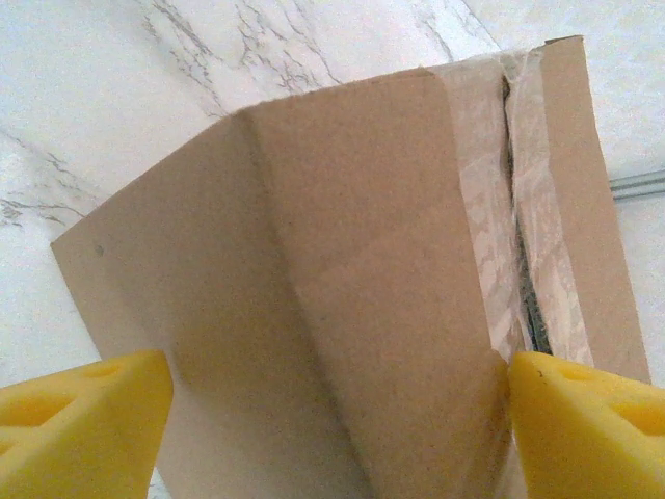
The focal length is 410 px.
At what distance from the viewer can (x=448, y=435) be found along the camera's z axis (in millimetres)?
75

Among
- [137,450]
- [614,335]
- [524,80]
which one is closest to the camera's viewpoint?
[137,450]

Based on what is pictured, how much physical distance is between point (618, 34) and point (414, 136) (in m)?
0.52

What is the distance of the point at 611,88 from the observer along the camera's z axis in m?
0.52

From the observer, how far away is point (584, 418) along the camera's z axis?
0.07 meters

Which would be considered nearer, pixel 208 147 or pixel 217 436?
pixel 208 147

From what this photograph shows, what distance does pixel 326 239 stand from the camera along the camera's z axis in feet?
0.20

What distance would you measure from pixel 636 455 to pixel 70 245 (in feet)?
0.54

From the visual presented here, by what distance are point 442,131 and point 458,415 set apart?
0.06 metres

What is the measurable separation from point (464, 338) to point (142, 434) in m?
0.07

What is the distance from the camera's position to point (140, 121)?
0.20 meters

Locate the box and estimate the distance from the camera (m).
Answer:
(343, 239), 0.064 m

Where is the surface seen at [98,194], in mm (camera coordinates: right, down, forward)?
(-104, -24, 181)

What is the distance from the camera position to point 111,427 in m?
0.07

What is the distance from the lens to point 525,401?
0.08 metres

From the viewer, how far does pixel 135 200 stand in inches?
3.53

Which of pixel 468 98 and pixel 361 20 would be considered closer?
pixel 468 98

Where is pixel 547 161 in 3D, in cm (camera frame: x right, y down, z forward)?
(5.9, -2.3, 11.0)
